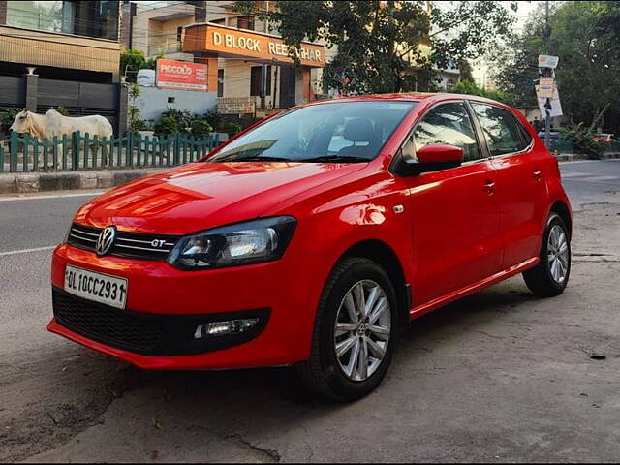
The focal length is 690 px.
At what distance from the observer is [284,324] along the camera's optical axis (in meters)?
2.98

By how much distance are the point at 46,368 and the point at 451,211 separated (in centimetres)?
248

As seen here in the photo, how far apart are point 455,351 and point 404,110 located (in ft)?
4.94

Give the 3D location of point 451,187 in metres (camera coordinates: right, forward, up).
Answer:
(0.85, 4.10, 0.27)

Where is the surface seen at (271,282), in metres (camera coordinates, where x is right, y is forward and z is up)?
(-0.16, 2.93, -0.21)

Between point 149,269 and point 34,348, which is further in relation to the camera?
point 34,348

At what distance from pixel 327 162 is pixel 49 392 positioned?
6.17ft

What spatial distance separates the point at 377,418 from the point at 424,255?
1066 mm

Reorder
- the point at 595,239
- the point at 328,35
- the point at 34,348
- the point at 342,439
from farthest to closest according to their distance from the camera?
the point at 328,35 → the point at 595,239 → the point at 34,348 → the point at 342,439

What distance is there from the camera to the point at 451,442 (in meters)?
2.89

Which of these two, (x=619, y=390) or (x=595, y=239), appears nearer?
(x=619, y=390)

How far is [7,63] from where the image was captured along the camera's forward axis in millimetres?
26594

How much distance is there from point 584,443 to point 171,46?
156ft

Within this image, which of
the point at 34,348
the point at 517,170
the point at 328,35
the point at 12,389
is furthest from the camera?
the point at 328,35

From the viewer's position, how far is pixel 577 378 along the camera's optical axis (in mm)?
3727

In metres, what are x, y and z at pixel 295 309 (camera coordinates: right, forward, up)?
(-0.06, 3.00, -0.34)

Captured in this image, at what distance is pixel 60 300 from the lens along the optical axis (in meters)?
3.47

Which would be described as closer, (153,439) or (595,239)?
(153,439)

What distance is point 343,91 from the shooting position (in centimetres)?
1947

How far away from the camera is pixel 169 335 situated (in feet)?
9.55

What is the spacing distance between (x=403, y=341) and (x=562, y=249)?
80.2 inches

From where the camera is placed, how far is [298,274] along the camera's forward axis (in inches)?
118

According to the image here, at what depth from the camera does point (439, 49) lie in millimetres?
19344
